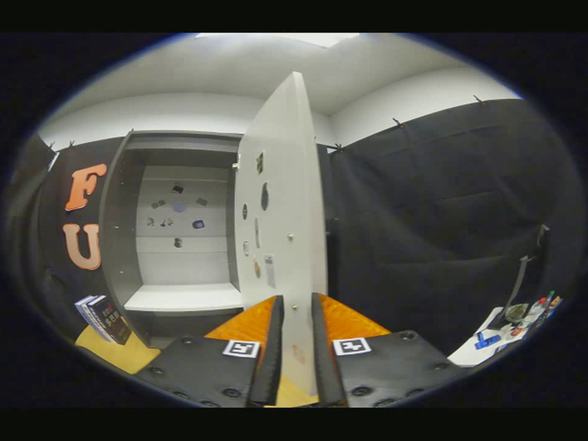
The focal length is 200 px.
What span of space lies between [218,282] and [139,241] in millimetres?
388

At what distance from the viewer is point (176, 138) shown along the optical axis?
1.904 ft

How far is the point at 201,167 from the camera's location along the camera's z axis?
31.59 inches

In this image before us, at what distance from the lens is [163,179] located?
0.708 m

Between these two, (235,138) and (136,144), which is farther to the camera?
(235,138)

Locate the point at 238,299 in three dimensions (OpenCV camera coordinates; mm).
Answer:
(-179, 290, 580)

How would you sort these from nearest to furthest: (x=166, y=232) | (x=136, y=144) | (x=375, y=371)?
(x=375, y=371)
(x=136, y=144)
(x=166, y=232)

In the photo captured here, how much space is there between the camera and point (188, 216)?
743 mm

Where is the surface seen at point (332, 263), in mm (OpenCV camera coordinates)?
(259, 329, 1290)

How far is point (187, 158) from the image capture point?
66.5cm

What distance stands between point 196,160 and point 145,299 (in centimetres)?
61.6

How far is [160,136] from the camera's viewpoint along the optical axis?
0.555 m

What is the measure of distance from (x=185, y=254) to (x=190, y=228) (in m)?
0.123

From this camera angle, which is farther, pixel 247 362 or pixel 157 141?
pixel 157 141

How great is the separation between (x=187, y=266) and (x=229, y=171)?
0.510 meters

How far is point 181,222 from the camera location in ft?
2.376

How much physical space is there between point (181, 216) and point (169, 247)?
5.95 inches

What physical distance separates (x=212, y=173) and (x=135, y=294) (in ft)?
2.150

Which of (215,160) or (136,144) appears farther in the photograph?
(215,160)

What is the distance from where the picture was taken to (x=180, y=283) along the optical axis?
67.5cm

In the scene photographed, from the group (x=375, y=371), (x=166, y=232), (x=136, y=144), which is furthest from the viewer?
(x=166, y=232)

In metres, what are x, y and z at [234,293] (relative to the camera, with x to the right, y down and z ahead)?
(-0.210, 0.292, 0.645)

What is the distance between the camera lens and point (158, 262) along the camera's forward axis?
0.645 metres
